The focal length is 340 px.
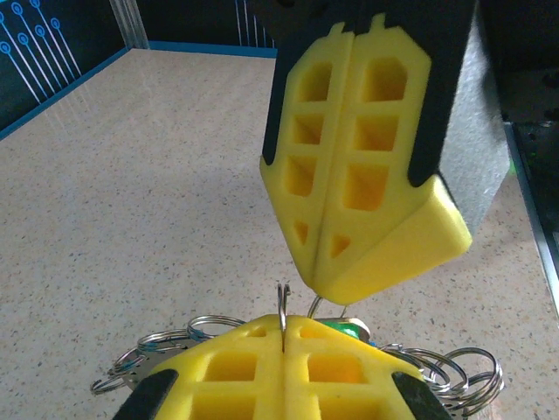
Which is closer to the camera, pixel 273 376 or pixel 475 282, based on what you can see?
pixel 273 376

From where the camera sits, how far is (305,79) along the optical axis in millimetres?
89

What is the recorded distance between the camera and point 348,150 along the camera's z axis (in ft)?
0.255

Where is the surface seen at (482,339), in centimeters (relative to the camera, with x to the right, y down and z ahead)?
(16.2, 10.3, 26.8)

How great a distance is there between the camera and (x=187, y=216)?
1.235 ft

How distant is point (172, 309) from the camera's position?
0.980 ft

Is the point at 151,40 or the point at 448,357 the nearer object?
the point at 448,357

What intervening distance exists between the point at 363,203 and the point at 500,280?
0.959ft

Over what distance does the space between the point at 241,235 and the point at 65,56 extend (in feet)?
1.812

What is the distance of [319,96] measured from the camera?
92 mm

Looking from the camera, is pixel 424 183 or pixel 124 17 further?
pixel 124 17

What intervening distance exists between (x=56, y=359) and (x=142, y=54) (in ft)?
2.058

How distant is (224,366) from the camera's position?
72 mm

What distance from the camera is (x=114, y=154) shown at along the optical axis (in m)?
0.463

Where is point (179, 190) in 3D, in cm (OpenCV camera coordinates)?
(-12.0, -2.3, 40.7)

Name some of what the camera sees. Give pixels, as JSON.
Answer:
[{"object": "thin silvery keyring", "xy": [283, 305]}]

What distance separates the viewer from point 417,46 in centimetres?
6.8

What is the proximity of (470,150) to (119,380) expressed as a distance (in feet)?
0.939
